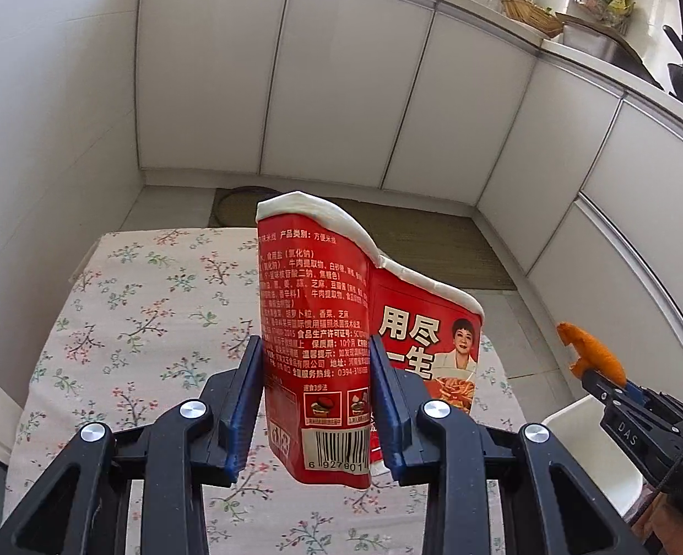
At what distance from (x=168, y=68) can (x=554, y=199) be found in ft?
3.779

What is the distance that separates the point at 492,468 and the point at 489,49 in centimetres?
111.4

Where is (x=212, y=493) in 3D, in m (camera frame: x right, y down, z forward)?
(-0.115, 0.203, 0.253)

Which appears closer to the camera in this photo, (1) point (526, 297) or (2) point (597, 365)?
(2) point (597, 365)

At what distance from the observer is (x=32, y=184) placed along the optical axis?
37.4 centimetres

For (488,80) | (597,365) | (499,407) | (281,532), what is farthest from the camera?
(488,80)

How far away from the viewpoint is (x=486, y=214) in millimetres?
1170

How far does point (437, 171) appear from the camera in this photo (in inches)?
43.14

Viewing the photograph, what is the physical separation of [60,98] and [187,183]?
610 millimetres

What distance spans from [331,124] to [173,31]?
1.755 ft

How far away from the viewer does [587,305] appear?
0.716 meters

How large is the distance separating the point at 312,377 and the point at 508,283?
112.4 cm

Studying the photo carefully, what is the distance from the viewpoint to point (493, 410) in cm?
38.9

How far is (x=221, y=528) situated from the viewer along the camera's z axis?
0.756 feet

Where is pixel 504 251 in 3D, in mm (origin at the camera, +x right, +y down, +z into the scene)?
(581, -86, 1106)

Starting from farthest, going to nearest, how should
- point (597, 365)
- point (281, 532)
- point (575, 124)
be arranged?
point (575, 124), point (281, 532), point (597, 365)

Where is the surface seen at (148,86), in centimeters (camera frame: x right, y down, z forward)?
(-53.1, -53.0, 72.5)

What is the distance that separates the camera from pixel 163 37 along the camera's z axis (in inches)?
24.99

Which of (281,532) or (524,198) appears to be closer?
(281,532)

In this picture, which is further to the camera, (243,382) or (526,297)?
(526,297)

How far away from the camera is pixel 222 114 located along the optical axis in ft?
2.760

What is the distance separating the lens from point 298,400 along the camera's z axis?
0.096 m

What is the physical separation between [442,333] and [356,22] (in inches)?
35.05
